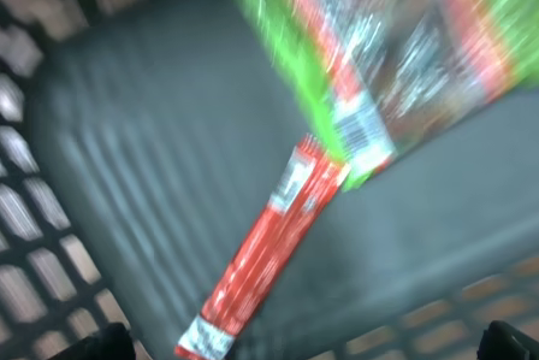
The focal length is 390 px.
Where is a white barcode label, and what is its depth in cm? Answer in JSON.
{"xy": [205, 338], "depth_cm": 23.7}
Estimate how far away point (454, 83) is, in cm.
21.3
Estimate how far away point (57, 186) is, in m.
0.227
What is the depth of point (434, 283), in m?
0.246
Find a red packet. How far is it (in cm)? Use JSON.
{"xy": [314, 175], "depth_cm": 23.1}
